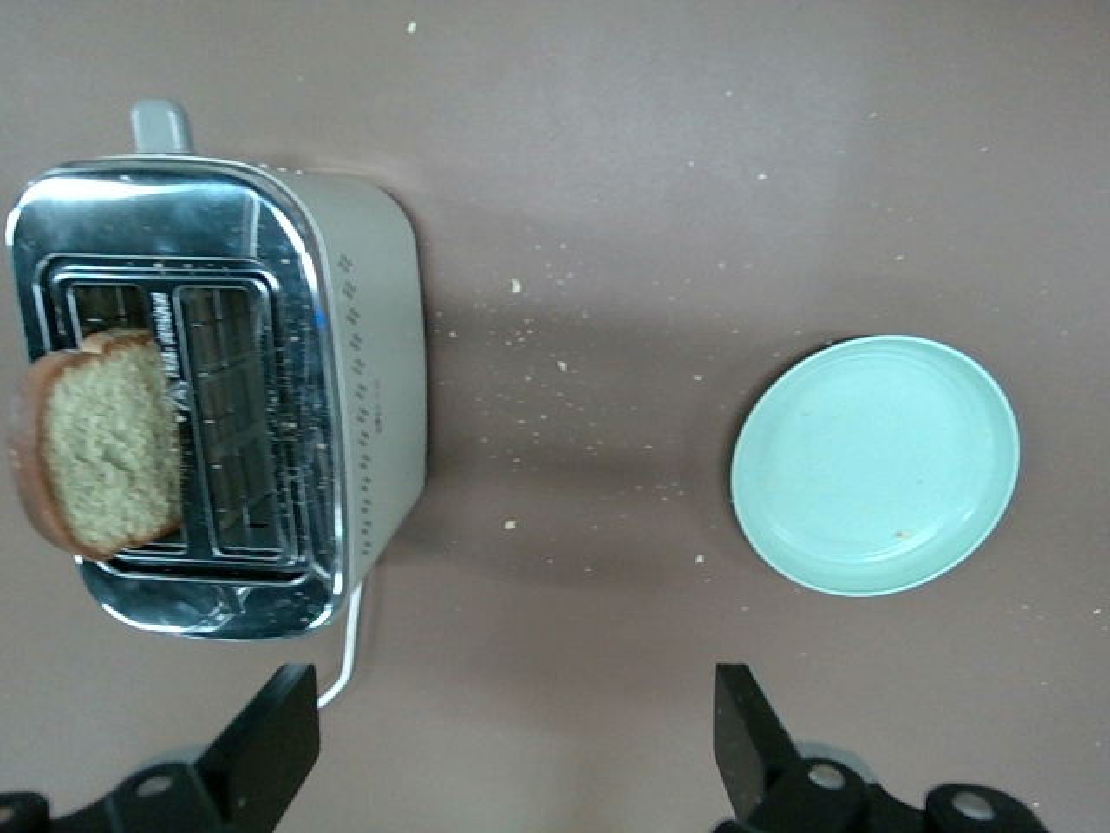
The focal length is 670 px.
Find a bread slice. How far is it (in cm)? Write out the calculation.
Position in the image: (94, 450)
Opposite edges: (71, 350), (119, 549)
Size in the image = sqrt((119 - 71)^2 + (549 - 350)^2) = 205 px
Physical size: about 9.9 cm
Depth = focal length * physical size / size in the image = 670 * 9.9 / 205 = 32.4 cm
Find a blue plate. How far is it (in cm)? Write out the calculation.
Position in the image: (876, 455)
Opposite edges: (745, 530), (1007, 399)
Size in the image = sqrt((1007 - 745)^2 + (530 - 399)^2) = 293 px
Physical size: about 19.9 cm
Depth = focal length * physical size / size in the image = 670 * 19.9 / 293 = 45.5 cm
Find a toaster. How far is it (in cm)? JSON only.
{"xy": [271, 278], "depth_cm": 30.3}
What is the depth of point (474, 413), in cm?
50.7
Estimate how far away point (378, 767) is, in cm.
61.7
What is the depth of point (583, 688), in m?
0.575
